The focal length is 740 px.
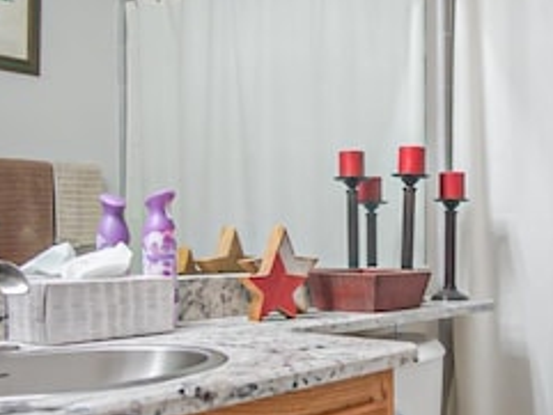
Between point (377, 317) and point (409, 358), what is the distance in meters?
0.49

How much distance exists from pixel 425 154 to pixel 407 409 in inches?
30.6

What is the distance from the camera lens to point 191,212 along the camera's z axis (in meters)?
1.70

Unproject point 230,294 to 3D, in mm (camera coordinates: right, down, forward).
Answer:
(-93, 193, 1664)

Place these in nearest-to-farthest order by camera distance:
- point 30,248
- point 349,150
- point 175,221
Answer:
1. point 30,248
2. point 175,221
3. point 349,150

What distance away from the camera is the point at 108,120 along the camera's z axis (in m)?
1.52

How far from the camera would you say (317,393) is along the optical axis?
1023mm

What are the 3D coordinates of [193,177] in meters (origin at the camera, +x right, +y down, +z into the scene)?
(-0.17, -0.06, 1.69)

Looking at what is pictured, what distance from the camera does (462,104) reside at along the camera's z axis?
84.1 inches

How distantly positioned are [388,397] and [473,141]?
1.17 metres

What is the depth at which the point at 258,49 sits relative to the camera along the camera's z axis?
6.24 feet

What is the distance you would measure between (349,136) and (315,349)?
101 cm

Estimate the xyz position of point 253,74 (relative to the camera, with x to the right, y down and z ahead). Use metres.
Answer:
(-0.05, -0.32, 1.88)

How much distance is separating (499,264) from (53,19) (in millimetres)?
1302

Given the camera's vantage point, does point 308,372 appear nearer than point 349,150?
Yes

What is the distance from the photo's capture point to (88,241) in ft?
4.85

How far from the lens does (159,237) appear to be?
59.1 inches

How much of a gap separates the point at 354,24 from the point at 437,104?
14.0 inches

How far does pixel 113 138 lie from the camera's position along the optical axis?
152 centimetres

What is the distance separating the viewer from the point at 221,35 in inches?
69.8

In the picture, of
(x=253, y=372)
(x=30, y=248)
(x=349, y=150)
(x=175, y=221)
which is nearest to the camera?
(x=253, y=372)

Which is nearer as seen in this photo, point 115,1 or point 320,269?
point 115,1

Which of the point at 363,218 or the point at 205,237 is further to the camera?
the point at 363,218
